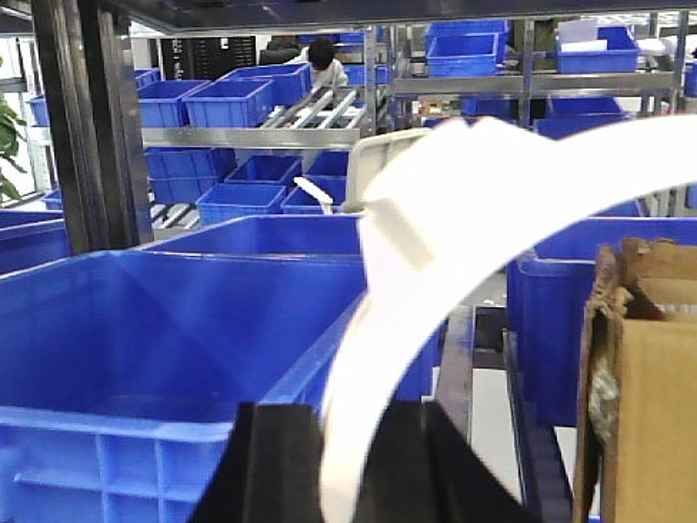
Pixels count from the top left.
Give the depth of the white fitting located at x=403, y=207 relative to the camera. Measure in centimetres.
about 10.8 centimetres
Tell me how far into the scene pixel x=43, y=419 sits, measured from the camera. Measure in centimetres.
about 29.6 centimetres
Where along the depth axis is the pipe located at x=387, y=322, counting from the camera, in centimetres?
about 10.2 centimetres
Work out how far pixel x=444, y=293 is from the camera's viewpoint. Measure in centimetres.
about 10.0 centimetres
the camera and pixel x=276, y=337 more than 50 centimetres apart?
yes
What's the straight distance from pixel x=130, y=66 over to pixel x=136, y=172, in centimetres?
about 15.0 centimetres
